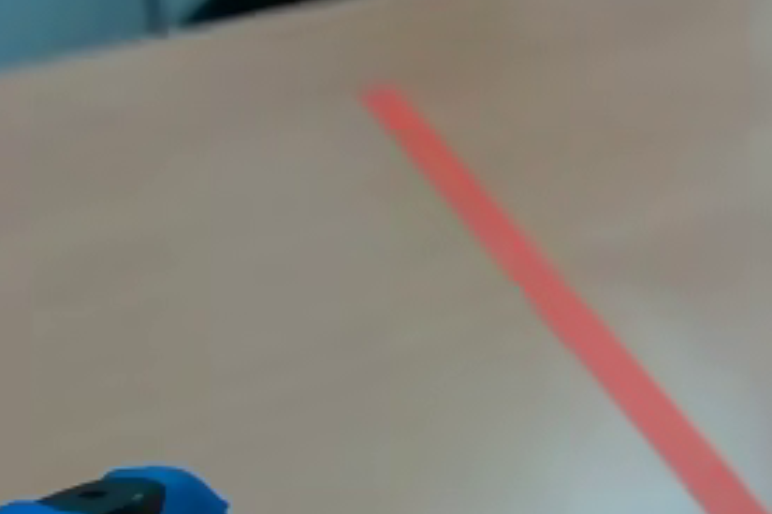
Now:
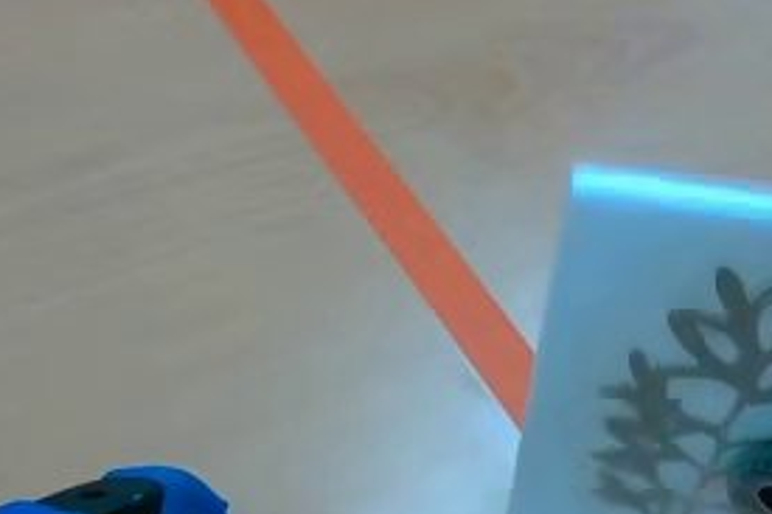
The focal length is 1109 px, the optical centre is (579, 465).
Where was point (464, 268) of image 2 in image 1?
[691, 431]
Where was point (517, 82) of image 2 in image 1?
[721, 267]
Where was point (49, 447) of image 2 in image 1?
out of view
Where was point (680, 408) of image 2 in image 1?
moved
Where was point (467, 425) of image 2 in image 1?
out of view
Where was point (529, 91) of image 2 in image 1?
[731, 274]
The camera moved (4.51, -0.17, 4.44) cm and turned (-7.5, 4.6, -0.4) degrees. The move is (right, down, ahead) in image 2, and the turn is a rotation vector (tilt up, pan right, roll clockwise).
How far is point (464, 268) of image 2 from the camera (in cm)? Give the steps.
In image 1: (691, 431)
Lens distortion: small
Corrected for the turn = (691, 431) rotated by (7.5, -4.6, 0.4) degrees = (603, 285)
Parallax in x = 603 − 464 = 139 px
Pixels from centre = 603 − 579 = 24 px
Depth = (focal length × move right − pixels from centre × move ahead) / parallax = (1109 × 4.51 − 24 × 4.44) / 139 = (5001.59 − 106.56) / 139 = 4895.03 / 139 = 35.2 cm
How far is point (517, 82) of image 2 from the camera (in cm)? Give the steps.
In image 1: (721, 267)
Lens distortion: small
Corrected for the turn = (721, 267) rotated by (7.5, -4.6, 0.4) degrees = (636, 115)
Parallax in x = 636 − 517 = 119 px
Pixels from centre = 636 − 579 = 57 px
Depth = (focal length × move right − pixels from centre × move ahead) / parallax = (1109 × 4.51 − 57 × 4.44) / 119 = (5001.59 − 253.08) / 119 = 4748.51 / 119 = 39.9 cm
